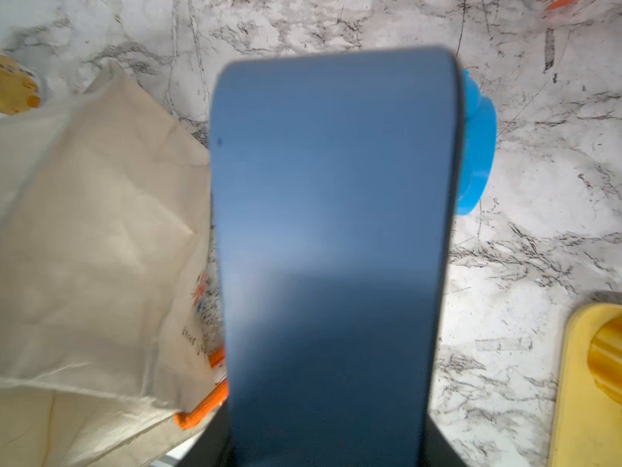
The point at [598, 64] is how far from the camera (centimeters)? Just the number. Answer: 26.8
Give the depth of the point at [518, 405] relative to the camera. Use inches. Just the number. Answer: 11.1
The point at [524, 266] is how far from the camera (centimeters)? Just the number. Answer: 28.2
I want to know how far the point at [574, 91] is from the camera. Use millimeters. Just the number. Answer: 272
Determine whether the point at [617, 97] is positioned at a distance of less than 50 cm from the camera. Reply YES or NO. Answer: YES
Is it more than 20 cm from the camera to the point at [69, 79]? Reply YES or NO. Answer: YES
